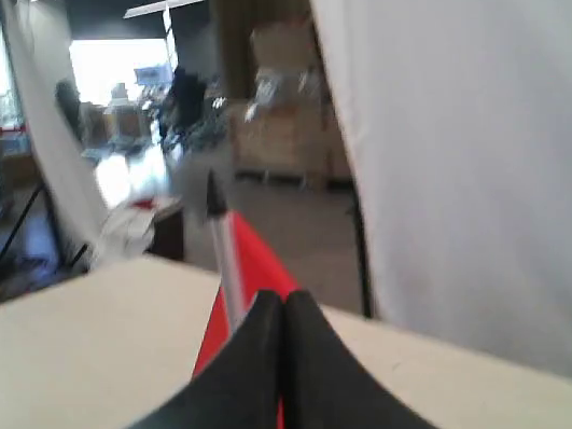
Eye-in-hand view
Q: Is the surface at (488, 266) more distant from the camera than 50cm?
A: yes
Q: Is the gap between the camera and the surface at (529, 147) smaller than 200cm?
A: yes
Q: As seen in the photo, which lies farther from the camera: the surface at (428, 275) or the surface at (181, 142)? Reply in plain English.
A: Of the surface at (428, 275) and the surface at (181, 142), the one with the larger depth is the surface at (181, 142).
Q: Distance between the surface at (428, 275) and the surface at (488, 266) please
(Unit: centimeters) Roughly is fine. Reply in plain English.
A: In the real scene, the surface at (428, 275) and the surface at (488, 266) are separated by 13cm, point to point.
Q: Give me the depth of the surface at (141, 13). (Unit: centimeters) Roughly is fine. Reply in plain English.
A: The z-distance from the camera to the surface at (141, 13) is 513cm.
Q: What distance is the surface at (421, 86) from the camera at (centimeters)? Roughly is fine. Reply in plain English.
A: The estimated depth of the surface at (421, 86) from the camera is 98cm.
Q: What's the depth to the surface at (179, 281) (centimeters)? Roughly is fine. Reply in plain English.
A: The surface at (179, 281) lies at roughly 88cm from the camera.
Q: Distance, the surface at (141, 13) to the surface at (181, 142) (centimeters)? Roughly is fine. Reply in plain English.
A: The straight-line distance between the surface at (141, 13) and the surface at (181, 142) is 133cm.
